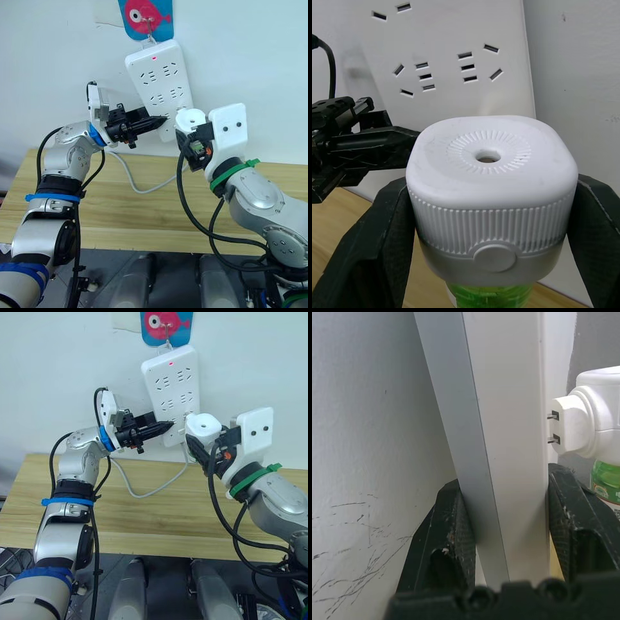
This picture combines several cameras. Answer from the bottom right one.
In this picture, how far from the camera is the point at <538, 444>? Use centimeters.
About 6.9 centimeters.
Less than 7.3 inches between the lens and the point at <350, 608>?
Yep.
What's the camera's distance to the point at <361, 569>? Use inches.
About 4.2 inches.
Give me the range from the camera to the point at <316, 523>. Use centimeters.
About 8.8 centimeters.
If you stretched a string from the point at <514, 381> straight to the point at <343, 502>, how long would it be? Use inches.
About 2.9 inches.
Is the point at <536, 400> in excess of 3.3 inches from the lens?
Nope.
